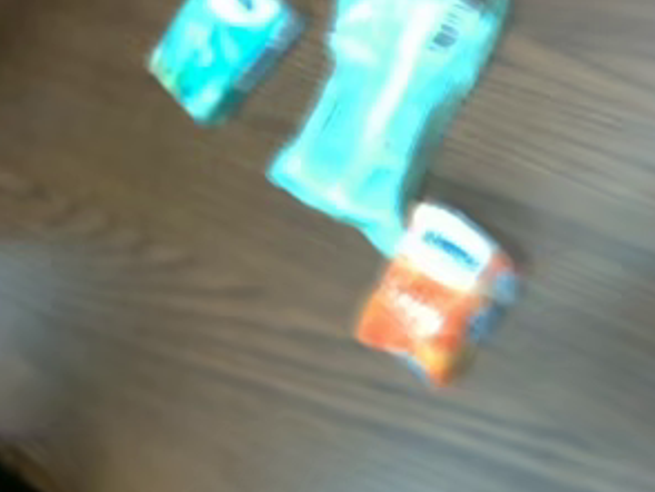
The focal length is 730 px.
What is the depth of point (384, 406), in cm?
37.2
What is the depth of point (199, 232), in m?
0.414
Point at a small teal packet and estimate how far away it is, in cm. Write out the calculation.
Pixel: (235, 30)
Opposite edges: (181, 8), (264, 75)
Apparent span = √((264 − 181)² + (75 − 8)²) = 107 px
Actual span ≈ 5.4 cm
Distance from the camera = focal length × actual span ÷ apparent span = 730 × 5.4 ÷ 107 = 36.8 cm
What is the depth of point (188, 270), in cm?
42.0
